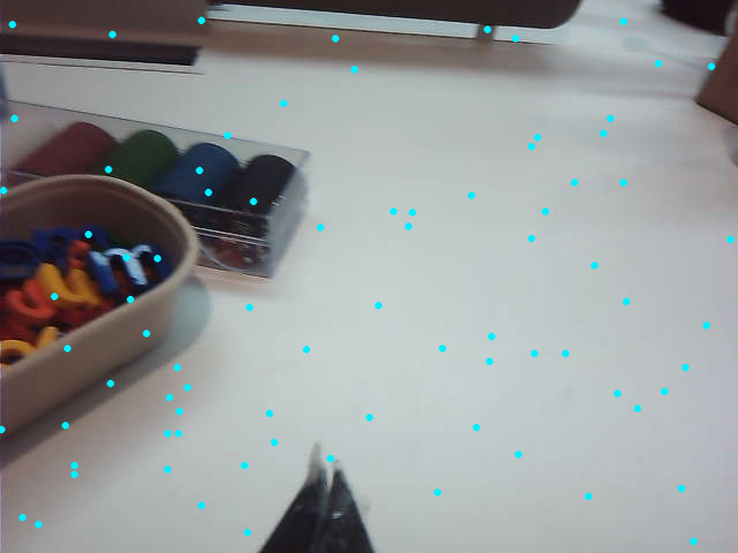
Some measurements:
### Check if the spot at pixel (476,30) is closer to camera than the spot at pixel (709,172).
no

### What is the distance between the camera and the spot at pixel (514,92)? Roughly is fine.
53 centimeters

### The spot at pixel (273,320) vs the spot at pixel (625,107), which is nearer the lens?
the spot at pixel (273,320)

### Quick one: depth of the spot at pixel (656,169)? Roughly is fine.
44 centimeters

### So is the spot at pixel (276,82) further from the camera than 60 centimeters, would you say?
no

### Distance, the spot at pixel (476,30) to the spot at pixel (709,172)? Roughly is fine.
33 centimeters

